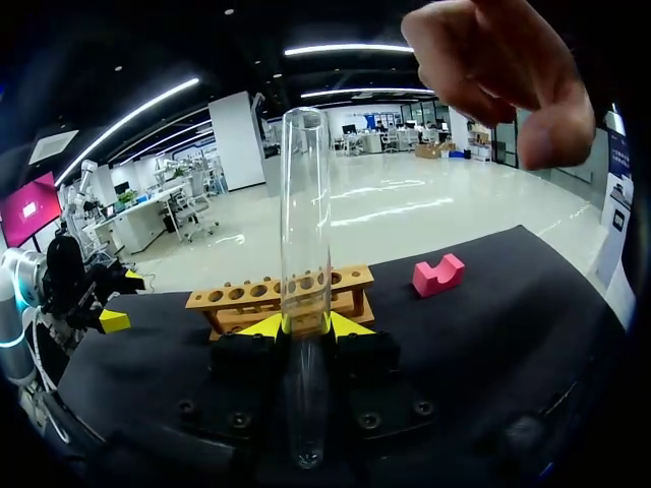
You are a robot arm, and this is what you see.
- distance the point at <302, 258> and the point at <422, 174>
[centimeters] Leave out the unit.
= 434.1
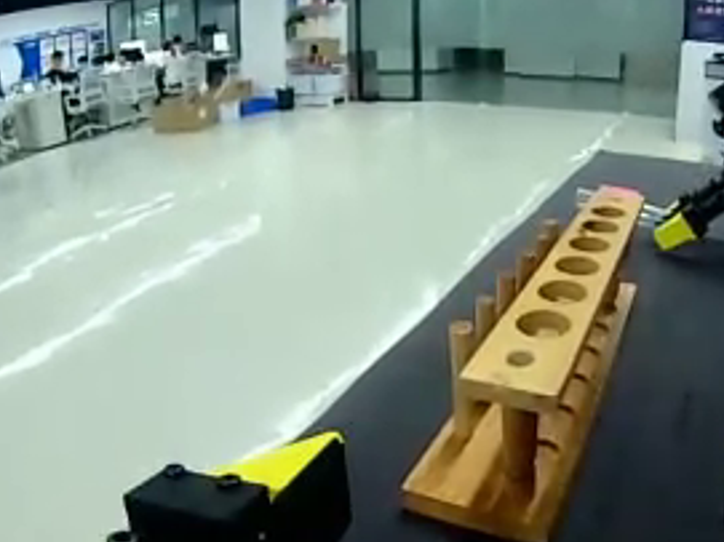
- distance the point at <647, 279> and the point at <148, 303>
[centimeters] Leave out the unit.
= 244.8
